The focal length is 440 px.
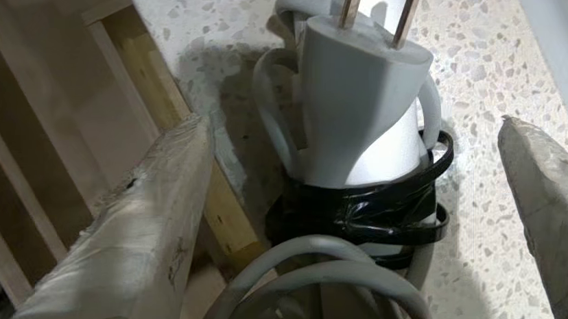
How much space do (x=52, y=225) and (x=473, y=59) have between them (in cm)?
63.1

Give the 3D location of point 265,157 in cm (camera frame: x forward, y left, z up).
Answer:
(17.8, 0.7, 0.1)

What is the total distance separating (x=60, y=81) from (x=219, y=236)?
317 millimetres

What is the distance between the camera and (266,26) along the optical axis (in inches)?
6.97

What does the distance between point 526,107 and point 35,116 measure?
676 mm

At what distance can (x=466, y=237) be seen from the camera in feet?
0.59

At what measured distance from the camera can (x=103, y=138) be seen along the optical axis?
0.67 m

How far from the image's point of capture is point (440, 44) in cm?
17.5

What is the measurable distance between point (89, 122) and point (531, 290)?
63.1 cm

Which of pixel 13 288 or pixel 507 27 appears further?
pixel 13 288

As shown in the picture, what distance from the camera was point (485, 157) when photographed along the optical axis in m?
0.18

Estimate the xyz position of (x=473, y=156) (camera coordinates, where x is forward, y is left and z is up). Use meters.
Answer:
(0.179, -0.079, 0.001)

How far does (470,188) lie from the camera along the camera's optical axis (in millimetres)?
180

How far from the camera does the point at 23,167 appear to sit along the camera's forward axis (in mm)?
646

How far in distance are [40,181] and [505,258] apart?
64.4 cm

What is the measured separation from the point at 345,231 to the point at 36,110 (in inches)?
25.95

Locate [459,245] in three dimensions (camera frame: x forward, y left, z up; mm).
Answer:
(181, -74, -36)

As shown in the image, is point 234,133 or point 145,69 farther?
point 145,69

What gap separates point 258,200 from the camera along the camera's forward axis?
17.6cm

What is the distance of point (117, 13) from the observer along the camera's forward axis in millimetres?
639

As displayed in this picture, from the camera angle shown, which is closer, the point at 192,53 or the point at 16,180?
the point at 192,53
